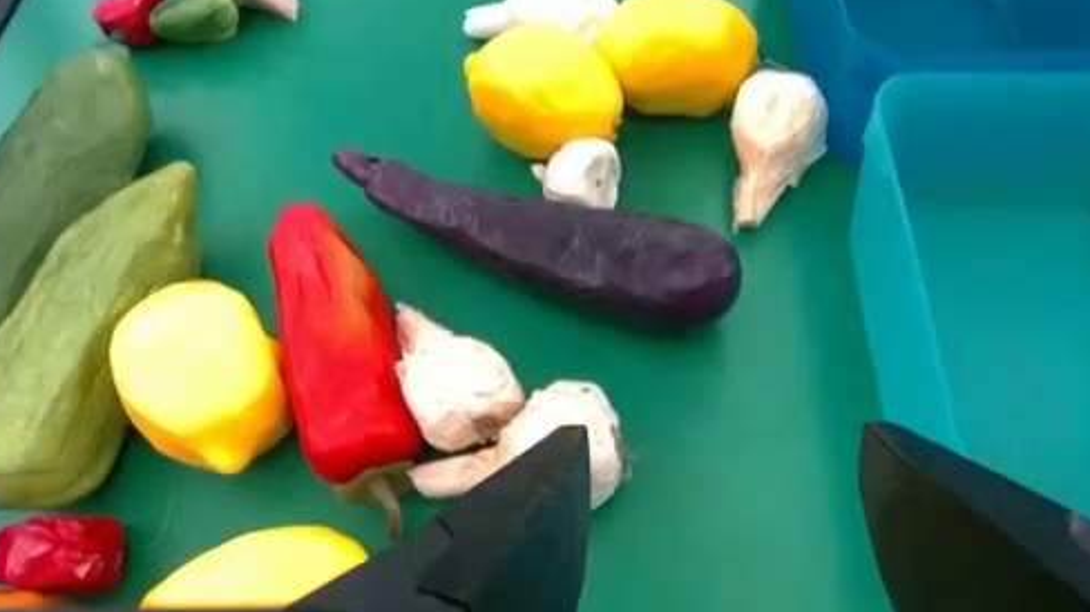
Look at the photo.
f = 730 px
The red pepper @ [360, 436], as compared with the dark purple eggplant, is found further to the left in the image.
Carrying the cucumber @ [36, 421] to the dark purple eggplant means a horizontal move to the right in the frame.
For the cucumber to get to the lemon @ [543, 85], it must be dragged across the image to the right.
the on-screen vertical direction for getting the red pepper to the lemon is up
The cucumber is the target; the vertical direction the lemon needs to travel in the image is down.
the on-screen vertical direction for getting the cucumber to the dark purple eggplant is up
